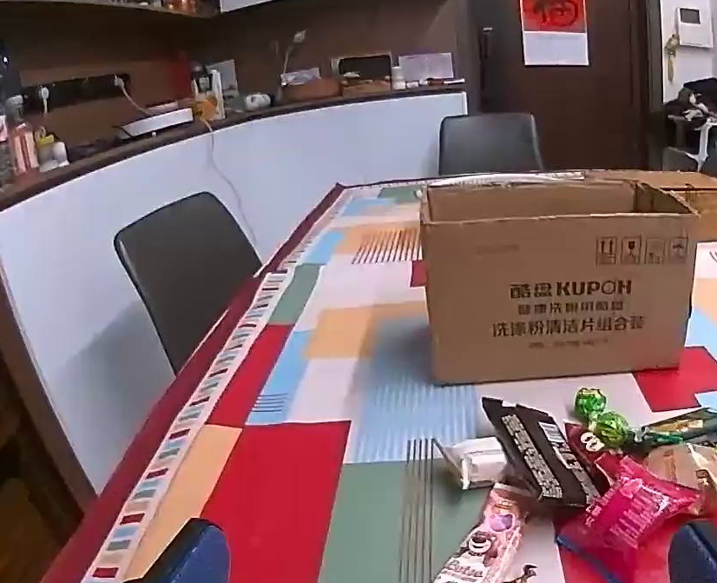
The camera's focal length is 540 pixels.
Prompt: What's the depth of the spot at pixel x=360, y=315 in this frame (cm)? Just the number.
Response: 63.2

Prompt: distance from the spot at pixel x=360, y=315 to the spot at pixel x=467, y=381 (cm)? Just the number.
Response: 20.7

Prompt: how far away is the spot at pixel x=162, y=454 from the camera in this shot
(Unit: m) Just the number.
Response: 0.429

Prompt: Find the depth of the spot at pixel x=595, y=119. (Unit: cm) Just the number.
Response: 243.9

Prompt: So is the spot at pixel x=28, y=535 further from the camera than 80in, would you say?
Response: no

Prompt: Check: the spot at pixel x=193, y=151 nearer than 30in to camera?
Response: no

